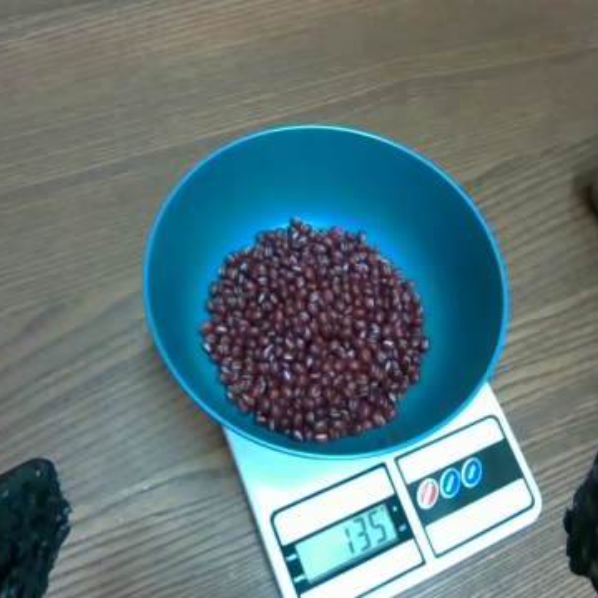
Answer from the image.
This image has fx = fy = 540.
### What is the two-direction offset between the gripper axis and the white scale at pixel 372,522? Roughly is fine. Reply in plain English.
The in-plane displacement from the gripper axis to the white scale at pixel 372,522 amounts to 2 centimeters to the right and 16 centimeters down.

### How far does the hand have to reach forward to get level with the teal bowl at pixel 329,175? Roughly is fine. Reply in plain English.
The forward offset of the teal bowl at pixel 329,175 from the gripper's fingertips along the tool axis is 23 centimeters.

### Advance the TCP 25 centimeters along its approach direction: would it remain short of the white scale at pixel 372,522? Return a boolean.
False

